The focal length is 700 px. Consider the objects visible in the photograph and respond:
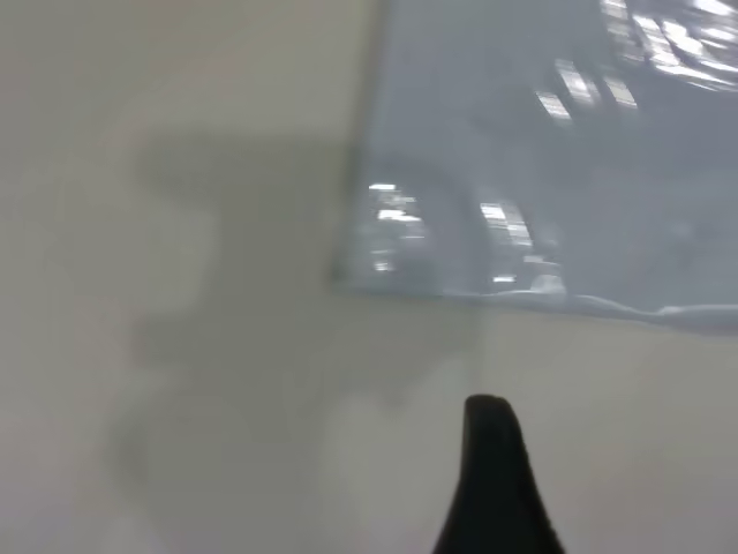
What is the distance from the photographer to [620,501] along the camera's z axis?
1.196 ft

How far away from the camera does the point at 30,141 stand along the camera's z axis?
309mm

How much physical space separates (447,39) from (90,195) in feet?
0.579

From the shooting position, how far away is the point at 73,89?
0.310 metres

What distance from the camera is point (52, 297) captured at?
0.316 meters

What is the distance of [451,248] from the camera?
1.112 ft

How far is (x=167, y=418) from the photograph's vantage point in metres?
0.328

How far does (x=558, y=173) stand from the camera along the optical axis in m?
0.342

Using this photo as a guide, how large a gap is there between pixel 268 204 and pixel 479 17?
131 millimetres

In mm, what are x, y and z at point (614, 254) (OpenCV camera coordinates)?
(117, -15, 349)

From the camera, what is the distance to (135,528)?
1.082ft

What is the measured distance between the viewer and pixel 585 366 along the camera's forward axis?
0.354 m

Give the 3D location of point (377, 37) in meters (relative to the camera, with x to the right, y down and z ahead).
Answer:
(0.000, -0.114, 0.325)

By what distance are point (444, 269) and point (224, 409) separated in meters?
0.123

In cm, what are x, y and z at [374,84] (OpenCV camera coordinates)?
(-0.1, -9.3, 32.7)

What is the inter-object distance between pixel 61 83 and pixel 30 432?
6.09 inches

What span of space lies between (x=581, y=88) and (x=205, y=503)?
0.869 feet

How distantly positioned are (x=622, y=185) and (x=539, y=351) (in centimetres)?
9.0

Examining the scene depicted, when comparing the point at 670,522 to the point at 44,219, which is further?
the point at 670,522
